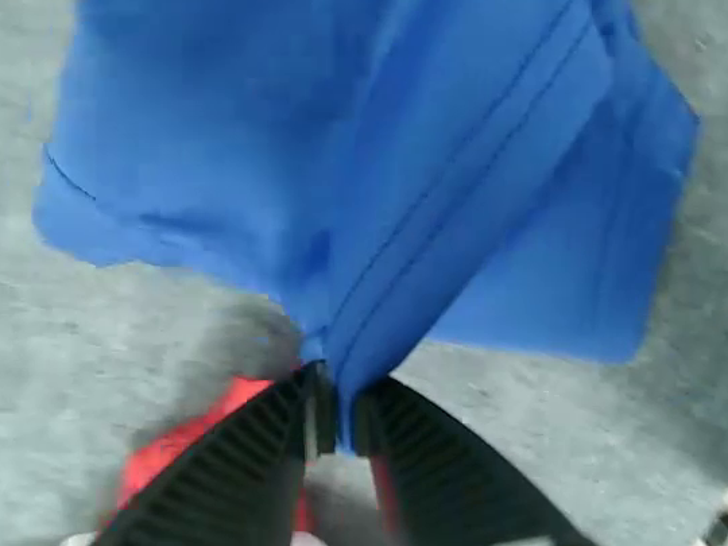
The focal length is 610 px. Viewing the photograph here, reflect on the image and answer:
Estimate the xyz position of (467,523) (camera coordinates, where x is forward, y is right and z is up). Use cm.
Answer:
(8.5, 1.4, -3.5)

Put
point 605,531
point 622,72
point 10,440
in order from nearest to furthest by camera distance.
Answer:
point 622,72 < point 605,531 < point 10,440

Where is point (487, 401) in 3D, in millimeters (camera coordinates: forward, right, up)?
(239, 49, -51)

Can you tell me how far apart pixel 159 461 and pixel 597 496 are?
0.178 metres

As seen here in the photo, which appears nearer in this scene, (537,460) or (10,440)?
(537,460)

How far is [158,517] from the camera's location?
86 mm

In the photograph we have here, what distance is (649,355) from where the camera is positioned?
225mm

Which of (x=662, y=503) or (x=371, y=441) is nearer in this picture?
(x=371, y=441)

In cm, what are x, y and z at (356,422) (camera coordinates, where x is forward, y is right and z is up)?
(12.3, -0.1, -3.0)

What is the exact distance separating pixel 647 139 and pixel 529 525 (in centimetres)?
13.5

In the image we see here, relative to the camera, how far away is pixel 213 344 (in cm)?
24.8

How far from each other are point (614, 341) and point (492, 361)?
0.051 metres

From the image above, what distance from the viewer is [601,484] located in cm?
24.4

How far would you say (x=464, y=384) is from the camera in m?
0.239

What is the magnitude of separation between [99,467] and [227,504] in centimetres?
21.5

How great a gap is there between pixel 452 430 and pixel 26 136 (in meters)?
0.207

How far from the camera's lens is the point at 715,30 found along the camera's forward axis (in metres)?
0.189

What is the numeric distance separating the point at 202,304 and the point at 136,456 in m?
0.072

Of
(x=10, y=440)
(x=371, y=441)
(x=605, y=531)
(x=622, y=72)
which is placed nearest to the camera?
(x=371, y=441)

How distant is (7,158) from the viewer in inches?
9.30

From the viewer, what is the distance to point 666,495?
0.241 metres

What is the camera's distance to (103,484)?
27.7 cm

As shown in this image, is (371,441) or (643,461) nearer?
(371,441)
